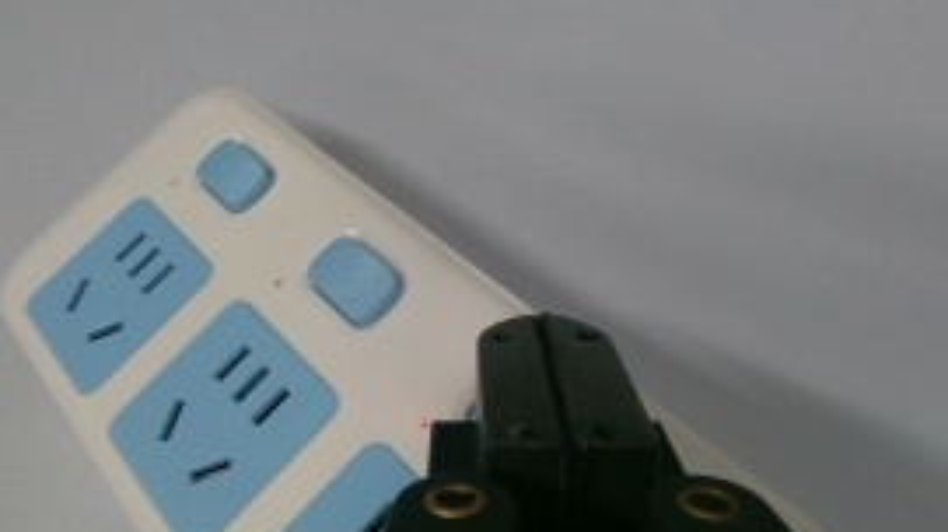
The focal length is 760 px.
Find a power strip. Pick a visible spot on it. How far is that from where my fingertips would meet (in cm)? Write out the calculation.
Where the fingertips would meet: pixel (520, 366), depth ≈ 11.2 cm
Power strip: pixel (246, 320), depth ≈ 13.7 cm
Forward = object depth - fingertip depth = 13.7 - 11.2 = 2.5 cm
Right of the fingertips ≈ -4.7 cm
Down from the fingertips ≈ -0.7 cm
Distance = √(forward² + right² + down²) = √(2.5² + (-4.7)² + (-0.7)²) = 5.4 cm
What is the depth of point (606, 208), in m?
0.160
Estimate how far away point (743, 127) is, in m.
0.158
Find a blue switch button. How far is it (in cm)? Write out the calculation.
Location: (355, 278)
Edge pixels: (332, 304), (379, 257)
Span in pixels = √((379 - 332)² + (304 - 257)²) = 66 px
Real span ≈ 1.1 cm
Distance from the camera = focal length × real span / span in pixels = 760 × 1.1 / 66 = 12.7 cm
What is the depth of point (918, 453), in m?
0.121
